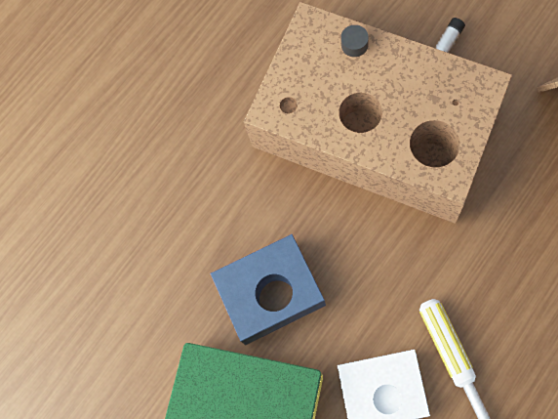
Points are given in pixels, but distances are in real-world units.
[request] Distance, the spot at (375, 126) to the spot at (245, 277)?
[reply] 0.17 meters
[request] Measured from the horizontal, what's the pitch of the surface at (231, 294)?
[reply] 0°
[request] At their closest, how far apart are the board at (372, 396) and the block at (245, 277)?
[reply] 0.05 meters
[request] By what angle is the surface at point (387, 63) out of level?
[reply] 0°
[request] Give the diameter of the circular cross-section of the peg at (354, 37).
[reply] 0.02 meters
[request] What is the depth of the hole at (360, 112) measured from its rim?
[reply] 0.04 meters
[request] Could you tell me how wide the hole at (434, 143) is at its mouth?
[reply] 0.04 meters
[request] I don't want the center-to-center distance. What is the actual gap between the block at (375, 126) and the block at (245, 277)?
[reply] 0.07 meters
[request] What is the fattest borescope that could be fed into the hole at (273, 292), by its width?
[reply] 0.03 meters
